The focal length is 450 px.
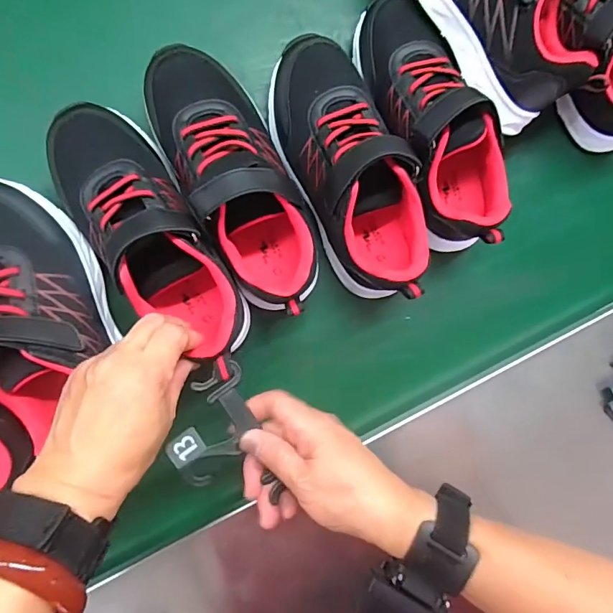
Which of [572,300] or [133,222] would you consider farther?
[572,300]

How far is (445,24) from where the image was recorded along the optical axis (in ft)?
1.14

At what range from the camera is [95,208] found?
0.32m

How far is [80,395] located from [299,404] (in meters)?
0.14

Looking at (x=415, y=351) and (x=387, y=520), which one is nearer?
(x=387, y=520)

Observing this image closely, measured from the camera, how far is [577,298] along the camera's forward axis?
1.451 feet

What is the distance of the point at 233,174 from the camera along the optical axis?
300 millimetres

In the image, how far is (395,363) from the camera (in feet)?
1.32

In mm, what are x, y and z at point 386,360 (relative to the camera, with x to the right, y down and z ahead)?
(72, 48, 401)

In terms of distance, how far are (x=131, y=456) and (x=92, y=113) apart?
242mm

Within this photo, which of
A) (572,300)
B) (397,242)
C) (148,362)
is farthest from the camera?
(572,300)

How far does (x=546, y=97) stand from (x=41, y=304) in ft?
1.33

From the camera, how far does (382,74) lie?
35.4 cm

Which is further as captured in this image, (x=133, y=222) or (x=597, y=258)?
(x=597, y=258)

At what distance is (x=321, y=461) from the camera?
283mm

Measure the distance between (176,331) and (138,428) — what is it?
61mm

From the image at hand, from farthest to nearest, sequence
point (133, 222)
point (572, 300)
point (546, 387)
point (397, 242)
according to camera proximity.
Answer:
1. point (546, 387)
2. point (572, 300)
3. point (397, 242)
4. point (133, 222)

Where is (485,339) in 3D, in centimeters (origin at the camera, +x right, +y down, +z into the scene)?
(17.1, 3.1, 42.9)

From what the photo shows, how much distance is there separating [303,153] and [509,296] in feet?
0.79

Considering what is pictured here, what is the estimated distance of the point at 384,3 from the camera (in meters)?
0.35

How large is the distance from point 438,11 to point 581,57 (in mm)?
110

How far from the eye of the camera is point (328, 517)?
284mm

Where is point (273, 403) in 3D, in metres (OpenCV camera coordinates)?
(-0.023, 0.067, 0.313)
